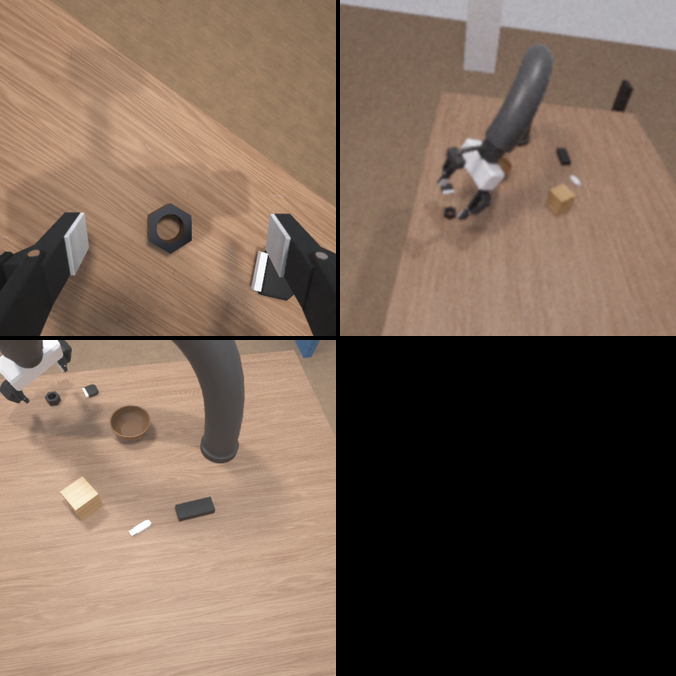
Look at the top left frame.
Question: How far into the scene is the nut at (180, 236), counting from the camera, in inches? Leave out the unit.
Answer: 7.9

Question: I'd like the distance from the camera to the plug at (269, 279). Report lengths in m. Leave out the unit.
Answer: 0.210

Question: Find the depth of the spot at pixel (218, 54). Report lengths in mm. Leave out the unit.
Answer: 1309

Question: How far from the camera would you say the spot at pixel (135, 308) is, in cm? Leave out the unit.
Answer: 20.2

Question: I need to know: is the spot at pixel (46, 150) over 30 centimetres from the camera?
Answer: No.

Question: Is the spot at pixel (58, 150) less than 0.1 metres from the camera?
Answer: No.

